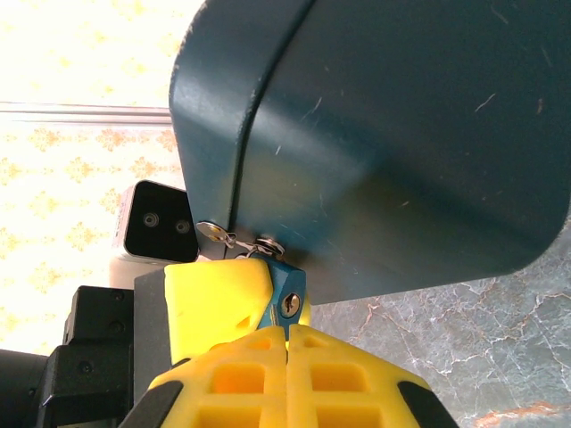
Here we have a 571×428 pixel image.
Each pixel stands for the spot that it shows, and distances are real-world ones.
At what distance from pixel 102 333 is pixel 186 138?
114 mm

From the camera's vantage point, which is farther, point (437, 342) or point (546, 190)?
point (437, 342)

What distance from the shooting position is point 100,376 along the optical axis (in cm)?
13.8

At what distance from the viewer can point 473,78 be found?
6.4cm

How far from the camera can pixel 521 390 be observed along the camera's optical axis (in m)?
0.167

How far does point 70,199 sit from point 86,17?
1.130 feet

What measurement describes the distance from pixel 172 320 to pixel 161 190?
3.88 inches

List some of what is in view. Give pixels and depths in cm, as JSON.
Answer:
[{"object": "padlock", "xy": [287, 291], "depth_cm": 11.5}]

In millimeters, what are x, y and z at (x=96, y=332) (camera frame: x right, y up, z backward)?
(-81, -51, -145)

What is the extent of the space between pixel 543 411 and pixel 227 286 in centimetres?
15.7

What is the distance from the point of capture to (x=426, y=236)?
74 millimetres

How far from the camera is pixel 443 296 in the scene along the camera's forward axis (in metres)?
0.207

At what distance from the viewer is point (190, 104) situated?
2.47 inches

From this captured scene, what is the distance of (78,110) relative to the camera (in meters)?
0.723

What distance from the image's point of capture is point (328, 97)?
0.063 m

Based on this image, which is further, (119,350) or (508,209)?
(119,350)

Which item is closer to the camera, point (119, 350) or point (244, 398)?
point (244, 398)

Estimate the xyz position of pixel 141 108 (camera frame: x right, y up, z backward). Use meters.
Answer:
(-0.326, 0.227, -0.767)
